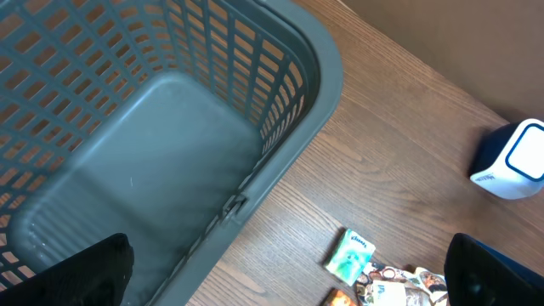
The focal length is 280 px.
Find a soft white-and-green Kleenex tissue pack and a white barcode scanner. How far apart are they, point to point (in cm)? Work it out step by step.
Soft white-and-green Kleenex tissue pack: at (352, 255), depth ~ 44.5 cm
White barcode scanner: at (507, 170), depth ~ 46.1 cm
Offset across the image ~ 30.0 cm
Depth offset = 46.1 - 44.5 = 1.6 cm
Straight-line distance = sqrt(offset across the image**2 + depth offset**2) = sqrt(30.0**2 + 1.6**2) = 30.0 cm
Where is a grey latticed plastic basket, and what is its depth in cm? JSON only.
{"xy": [171, 96], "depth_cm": 46.6}
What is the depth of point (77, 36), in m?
0.30
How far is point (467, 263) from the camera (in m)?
0.09
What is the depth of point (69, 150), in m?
0.41
